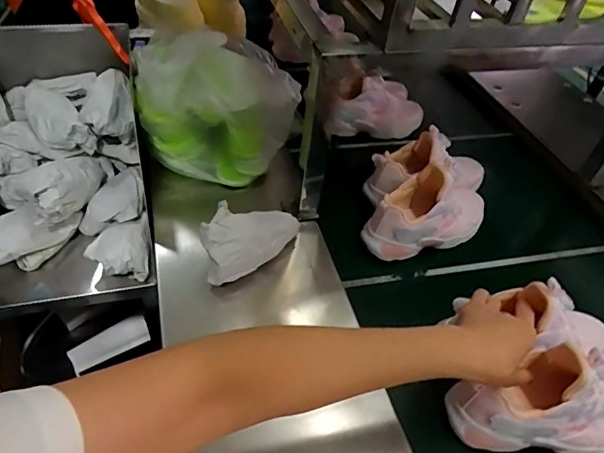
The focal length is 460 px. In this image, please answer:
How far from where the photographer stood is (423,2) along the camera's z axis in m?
0.614

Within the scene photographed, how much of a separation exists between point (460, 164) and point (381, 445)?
469 millimetres

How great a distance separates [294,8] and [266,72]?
100 mm

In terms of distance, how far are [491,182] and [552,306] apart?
0.501 meters

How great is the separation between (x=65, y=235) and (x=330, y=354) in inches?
19.66

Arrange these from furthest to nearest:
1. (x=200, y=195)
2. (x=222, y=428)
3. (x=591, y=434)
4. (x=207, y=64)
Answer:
(x=200, y=195) > (x=207, y=64) > (x=591, y=434) > (x=222, y=428)

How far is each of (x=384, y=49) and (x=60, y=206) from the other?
0.469 metres

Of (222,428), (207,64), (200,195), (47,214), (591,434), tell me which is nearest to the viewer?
(222,428)

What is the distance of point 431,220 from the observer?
66.5cm

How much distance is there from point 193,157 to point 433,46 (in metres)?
0.387

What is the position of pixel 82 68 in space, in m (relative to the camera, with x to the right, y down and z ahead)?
(-0.420, -0.302, 0.847)

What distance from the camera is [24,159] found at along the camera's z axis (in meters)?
0.719

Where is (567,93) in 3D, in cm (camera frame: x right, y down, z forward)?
(64.2, -32.3, 116.4)

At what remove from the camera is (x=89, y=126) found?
2.325 ft

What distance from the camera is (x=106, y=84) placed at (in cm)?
75.0

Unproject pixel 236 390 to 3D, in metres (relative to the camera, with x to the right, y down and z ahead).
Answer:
(-0.046, 0.115, 0.320)

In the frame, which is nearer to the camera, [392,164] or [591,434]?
[591,434]

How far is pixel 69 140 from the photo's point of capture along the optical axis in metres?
0.712

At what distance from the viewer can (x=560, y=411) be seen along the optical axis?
46.7 cm

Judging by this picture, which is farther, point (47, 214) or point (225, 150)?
point (225, 150)

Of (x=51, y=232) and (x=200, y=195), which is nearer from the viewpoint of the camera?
(x=51, y=232)

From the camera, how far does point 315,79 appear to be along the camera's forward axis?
547mm

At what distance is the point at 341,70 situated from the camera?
0.546 meters
